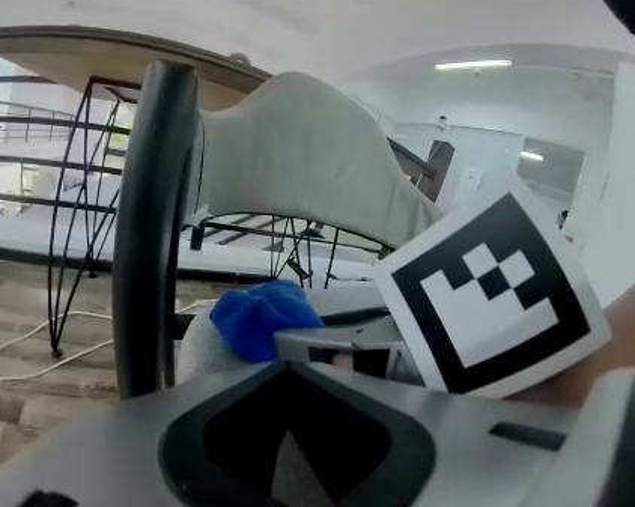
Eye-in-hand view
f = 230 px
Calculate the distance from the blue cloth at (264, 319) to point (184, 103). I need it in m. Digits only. 0.16
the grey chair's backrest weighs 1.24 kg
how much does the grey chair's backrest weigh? the grey chair's backrest weighs 1.24 kg.
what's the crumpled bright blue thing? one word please cloth
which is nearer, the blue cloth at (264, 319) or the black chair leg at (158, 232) black chair leg
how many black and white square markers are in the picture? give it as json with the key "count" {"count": 1}
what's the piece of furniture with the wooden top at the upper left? a table
